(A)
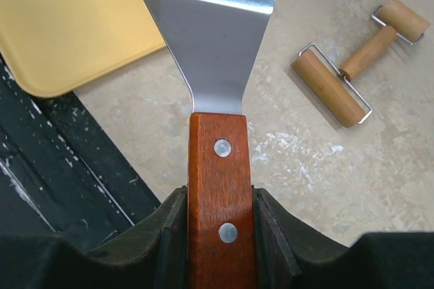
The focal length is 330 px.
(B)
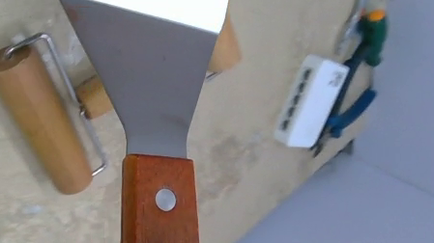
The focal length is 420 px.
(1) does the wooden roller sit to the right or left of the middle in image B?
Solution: left
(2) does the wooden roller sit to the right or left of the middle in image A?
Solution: right
